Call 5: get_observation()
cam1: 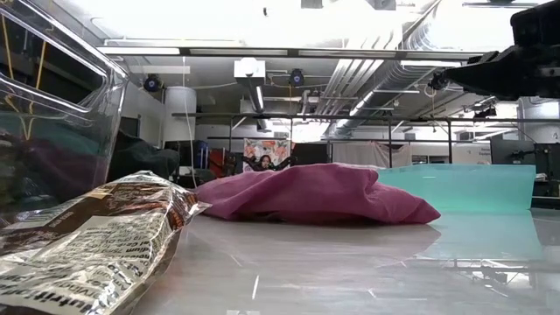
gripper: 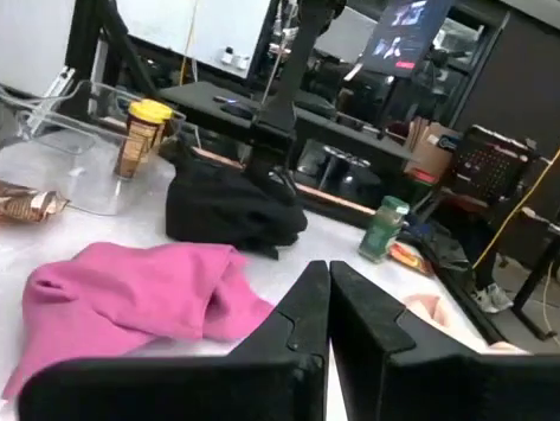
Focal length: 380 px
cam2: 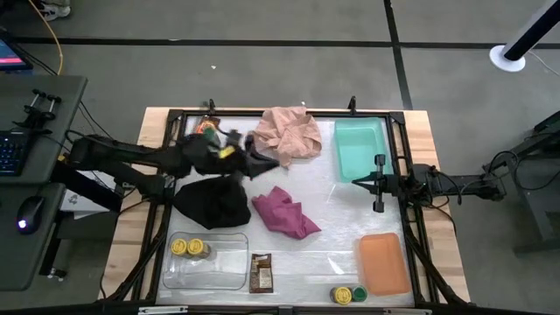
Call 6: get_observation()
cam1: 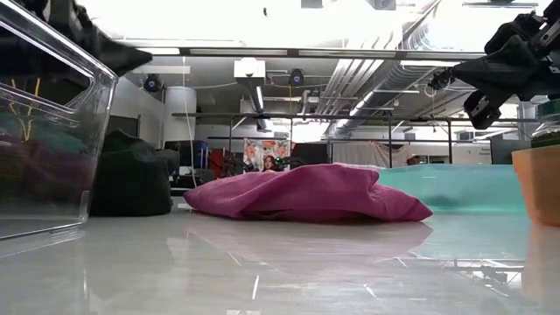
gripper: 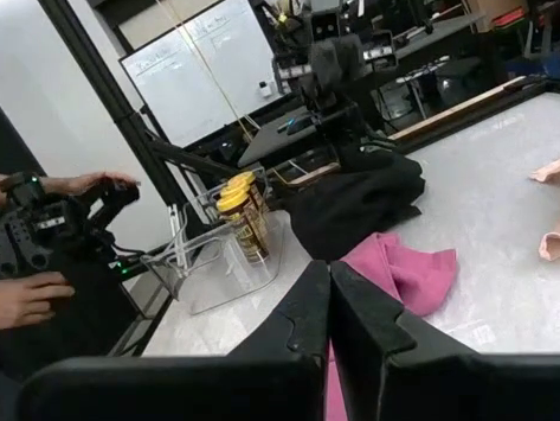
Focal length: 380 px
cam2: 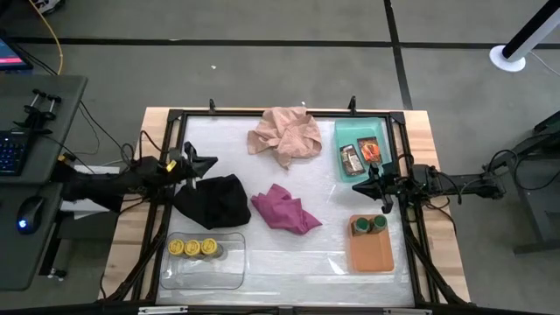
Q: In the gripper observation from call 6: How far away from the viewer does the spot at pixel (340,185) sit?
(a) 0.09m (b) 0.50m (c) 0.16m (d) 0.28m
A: b
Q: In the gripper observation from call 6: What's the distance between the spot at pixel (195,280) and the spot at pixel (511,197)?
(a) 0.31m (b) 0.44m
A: b
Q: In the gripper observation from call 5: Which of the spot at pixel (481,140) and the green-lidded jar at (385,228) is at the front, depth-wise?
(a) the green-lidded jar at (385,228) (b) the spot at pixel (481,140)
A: a
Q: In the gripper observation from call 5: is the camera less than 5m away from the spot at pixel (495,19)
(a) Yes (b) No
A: a
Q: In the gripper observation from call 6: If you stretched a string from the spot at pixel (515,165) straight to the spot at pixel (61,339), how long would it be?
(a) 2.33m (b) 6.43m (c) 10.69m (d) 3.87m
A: a
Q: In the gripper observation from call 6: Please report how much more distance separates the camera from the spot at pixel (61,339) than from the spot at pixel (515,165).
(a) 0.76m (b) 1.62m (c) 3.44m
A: b
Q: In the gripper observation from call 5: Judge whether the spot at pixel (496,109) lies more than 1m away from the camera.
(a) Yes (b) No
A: a
